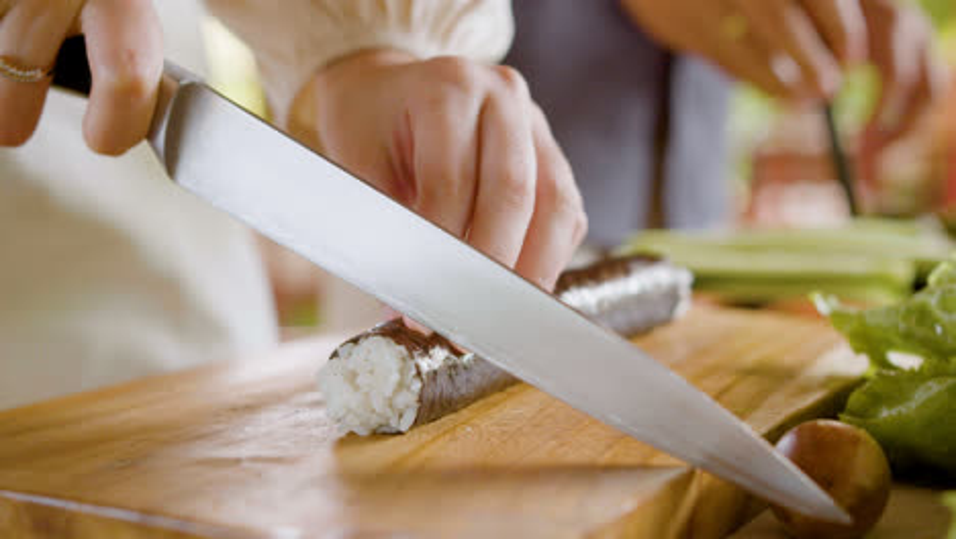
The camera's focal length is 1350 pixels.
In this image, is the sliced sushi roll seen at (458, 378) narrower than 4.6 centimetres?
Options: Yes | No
Yes

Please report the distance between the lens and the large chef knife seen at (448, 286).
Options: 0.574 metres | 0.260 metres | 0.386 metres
0.386 metres

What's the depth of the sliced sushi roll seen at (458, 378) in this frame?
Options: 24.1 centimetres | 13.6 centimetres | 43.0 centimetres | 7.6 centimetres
43.0 centimetres

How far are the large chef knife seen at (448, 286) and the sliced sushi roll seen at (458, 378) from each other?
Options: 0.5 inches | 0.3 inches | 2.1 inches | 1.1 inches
2.1 inches

